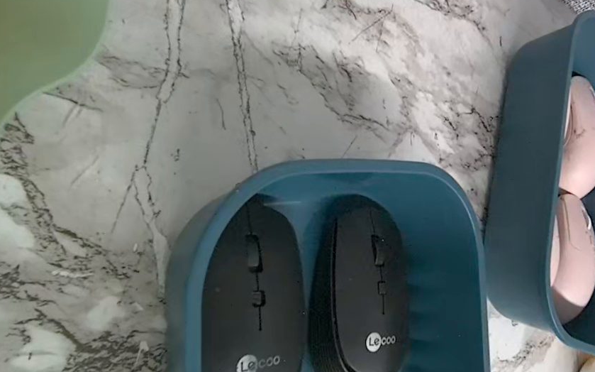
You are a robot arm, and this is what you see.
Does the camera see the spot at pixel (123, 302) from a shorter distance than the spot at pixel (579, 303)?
Yes
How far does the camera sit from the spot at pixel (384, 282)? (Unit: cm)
Approximately 25.3 cm
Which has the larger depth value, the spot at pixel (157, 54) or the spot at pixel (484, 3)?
The spot at pixel (484, 3)
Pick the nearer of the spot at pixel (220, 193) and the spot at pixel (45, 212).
The spot at pixel (45, 212)
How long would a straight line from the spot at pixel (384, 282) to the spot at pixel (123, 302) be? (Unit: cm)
Approximately 12.4 cm
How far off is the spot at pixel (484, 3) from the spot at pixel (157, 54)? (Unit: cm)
Approximately 26.0 cm
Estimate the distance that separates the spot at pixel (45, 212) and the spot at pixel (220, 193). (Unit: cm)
Approximately 7.1 cm
